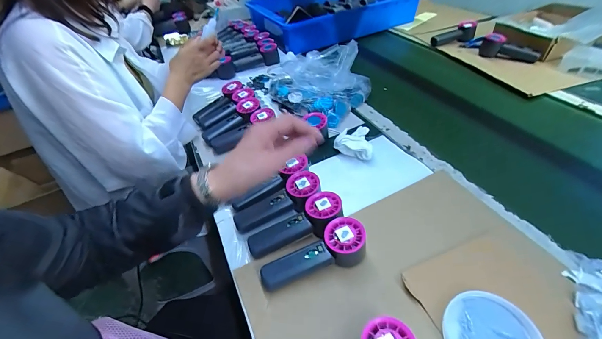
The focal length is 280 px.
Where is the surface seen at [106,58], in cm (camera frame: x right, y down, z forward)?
(-38.9, -22.2, 55.8)

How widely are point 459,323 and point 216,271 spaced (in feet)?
2.652

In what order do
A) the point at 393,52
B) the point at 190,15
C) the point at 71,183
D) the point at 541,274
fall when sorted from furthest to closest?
the point at 190,15
the point at 393,52
the point at 71,183
the point at 541,274

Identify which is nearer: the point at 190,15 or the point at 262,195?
the point at 262,195

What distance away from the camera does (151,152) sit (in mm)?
550

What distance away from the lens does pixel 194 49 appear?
0.631 metres

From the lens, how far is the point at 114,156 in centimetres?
54.4

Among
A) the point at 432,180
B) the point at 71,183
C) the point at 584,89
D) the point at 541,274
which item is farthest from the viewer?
the point at 584,89

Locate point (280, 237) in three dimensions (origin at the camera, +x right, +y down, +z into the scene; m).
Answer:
(-0.032, 0.106, 0.436)

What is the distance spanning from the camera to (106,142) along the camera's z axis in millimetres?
521

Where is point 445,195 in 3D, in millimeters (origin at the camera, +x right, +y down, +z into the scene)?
(271, 50, 522)

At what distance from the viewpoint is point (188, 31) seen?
1284mm

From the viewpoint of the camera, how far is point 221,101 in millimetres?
733

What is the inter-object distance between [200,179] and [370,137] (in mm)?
400

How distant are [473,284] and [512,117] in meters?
0.662

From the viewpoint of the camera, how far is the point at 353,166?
1.881 ft

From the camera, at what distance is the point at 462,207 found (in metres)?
0.524

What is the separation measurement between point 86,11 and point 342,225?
0.623 meters

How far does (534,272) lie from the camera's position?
1.202ft

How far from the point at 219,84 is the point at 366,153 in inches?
23.26

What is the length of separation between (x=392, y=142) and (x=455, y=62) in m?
0.517

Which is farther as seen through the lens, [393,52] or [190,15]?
[190,15]

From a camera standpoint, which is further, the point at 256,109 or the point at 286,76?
the point at 286,76
